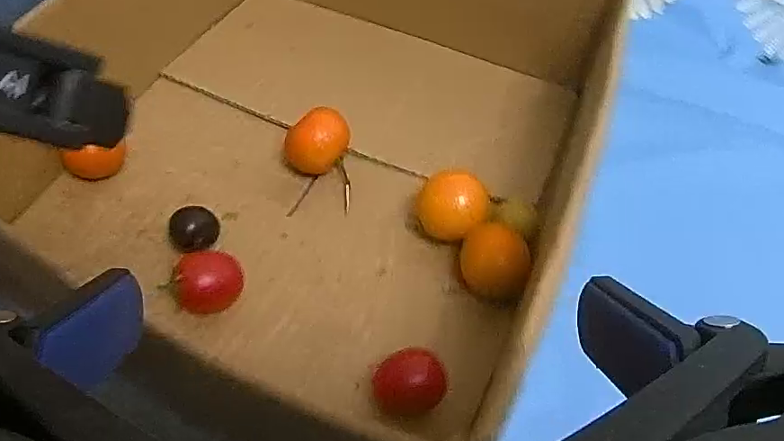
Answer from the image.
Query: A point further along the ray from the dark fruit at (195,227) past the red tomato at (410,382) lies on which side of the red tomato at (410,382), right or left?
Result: right
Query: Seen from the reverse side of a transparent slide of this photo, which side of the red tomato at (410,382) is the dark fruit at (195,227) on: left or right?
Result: right
